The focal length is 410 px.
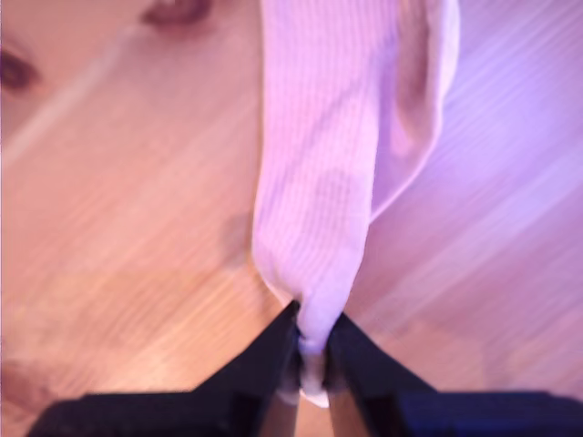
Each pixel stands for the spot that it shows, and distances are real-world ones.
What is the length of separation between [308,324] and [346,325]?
11 mm

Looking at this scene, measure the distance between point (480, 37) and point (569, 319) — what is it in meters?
0.12

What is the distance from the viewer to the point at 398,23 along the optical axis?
13.8 centimetres

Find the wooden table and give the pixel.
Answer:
(118, 228)

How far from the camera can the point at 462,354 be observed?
17.7cm

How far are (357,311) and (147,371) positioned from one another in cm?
9.5

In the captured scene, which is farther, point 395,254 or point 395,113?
point 395,254

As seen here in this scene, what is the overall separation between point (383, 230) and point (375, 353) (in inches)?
3.13

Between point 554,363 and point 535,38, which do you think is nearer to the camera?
point 535,38

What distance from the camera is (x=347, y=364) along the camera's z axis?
0.293ft

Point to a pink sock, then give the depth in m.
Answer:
(327, 182), 0.143 m

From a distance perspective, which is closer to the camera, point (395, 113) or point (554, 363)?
point (395, 113)

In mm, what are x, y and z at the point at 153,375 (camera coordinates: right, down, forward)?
(-63, 66, 181)

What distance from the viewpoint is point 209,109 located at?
0.16m

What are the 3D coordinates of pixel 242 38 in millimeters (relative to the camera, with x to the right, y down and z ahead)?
(-20, -68, 151)

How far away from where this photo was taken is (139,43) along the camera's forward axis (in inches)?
6.02

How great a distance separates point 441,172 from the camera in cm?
16.0

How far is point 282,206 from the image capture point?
147 mm

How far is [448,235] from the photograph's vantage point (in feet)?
0.55
